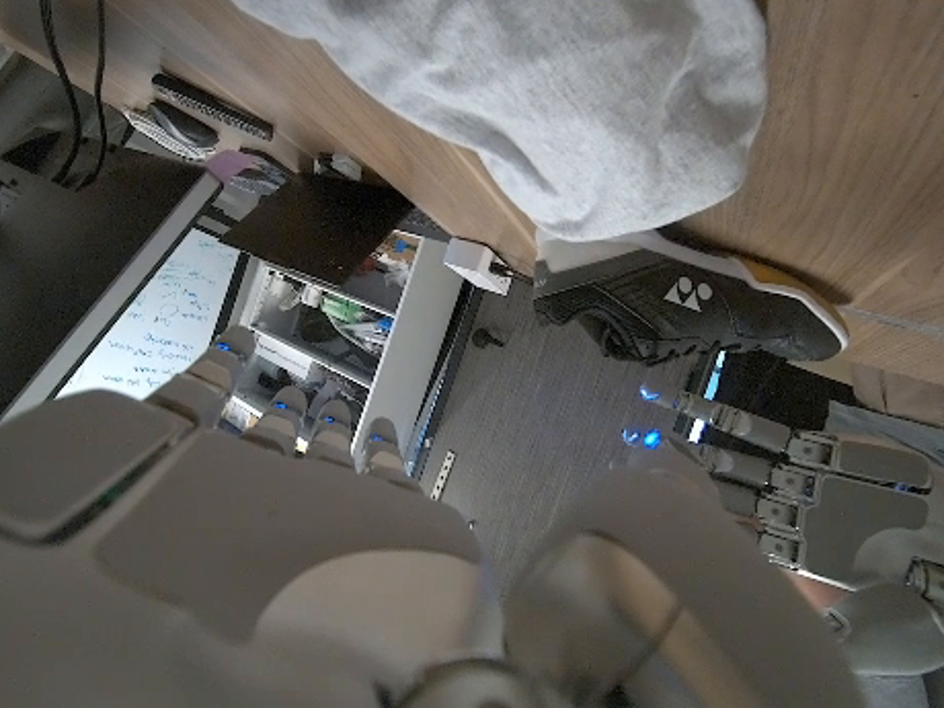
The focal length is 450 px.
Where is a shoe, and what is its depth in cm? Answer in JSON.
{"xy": [665, 300], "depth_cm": 39.8}
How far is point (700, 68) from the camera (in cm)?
19.0
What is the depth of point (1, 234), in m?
0.575
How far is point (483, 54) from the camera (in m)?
0.170
